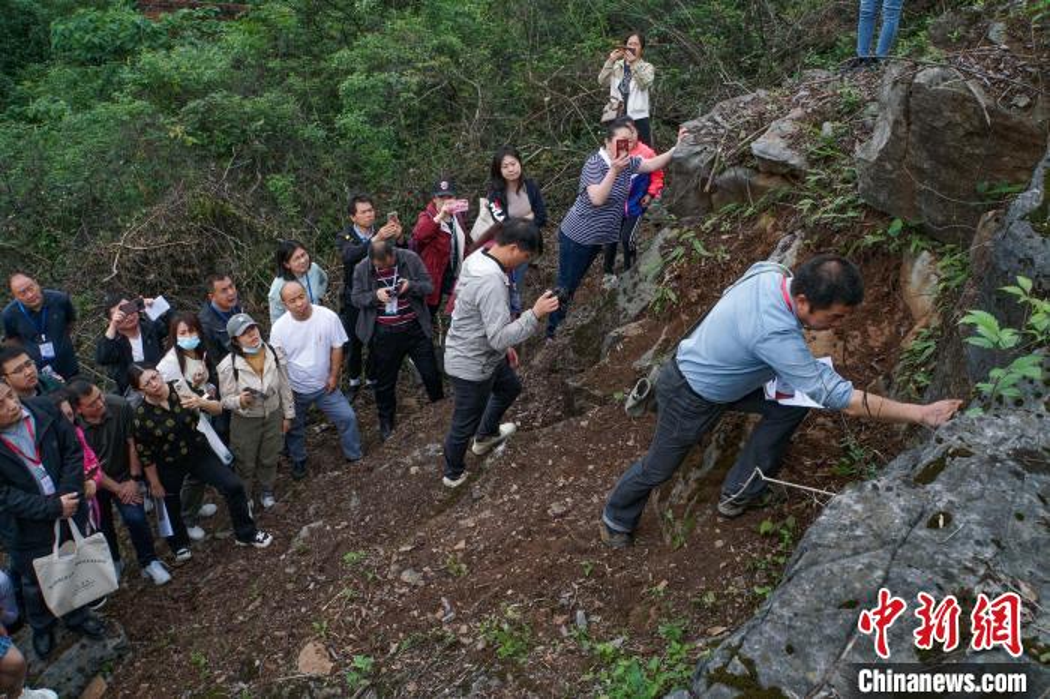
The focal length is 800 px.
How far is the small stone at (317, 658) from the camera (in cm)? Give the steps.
Edge pixels: (296, 661), (333, 661)
True size ≈ 22.3 cm
Size in pixels = 333 - 296 = 37 px
Distance = focal length · true size / size in pixels = 800 · 22.3 / 37 = 482.2 cm
